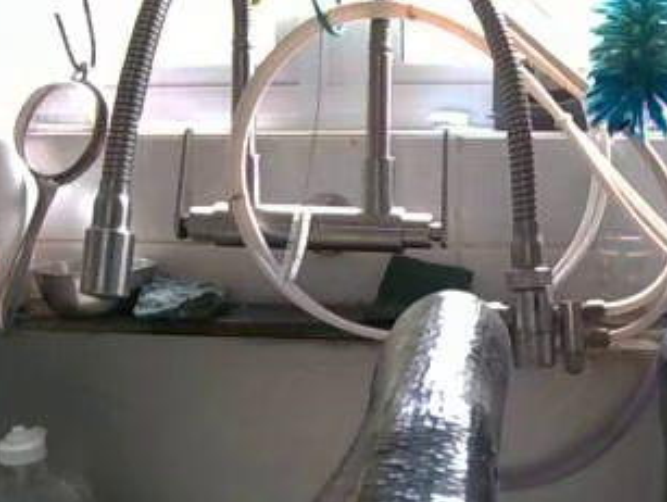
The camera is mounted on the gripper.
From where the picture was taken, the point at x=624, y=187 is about 521 millimeters away.
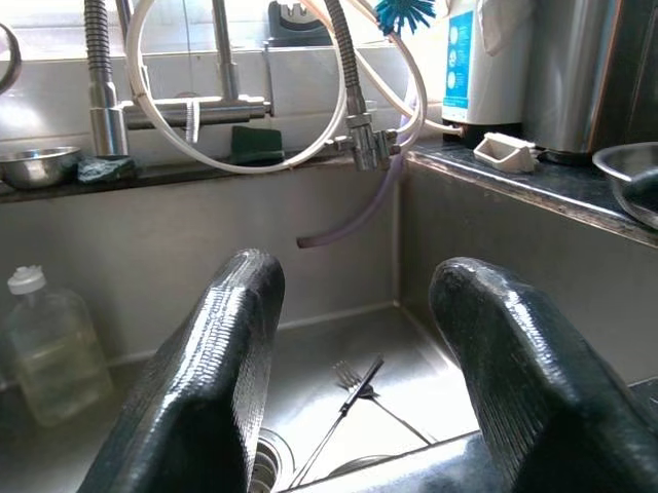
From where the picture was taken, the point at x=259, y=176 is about 481 millimeters away.
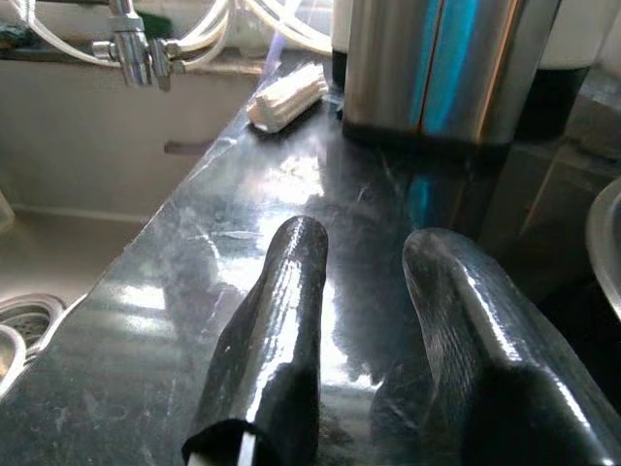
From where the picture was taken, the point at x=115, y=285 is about 145 millimeters away.
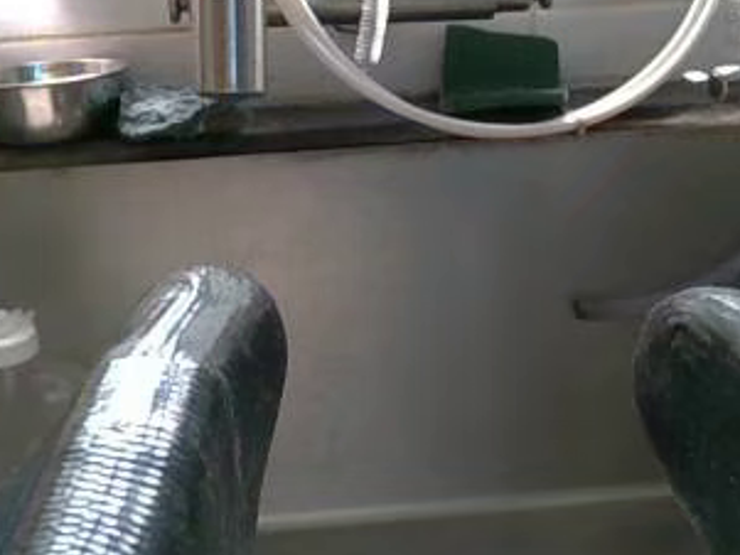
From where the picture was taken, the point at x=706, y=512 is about 88 millimeters away.
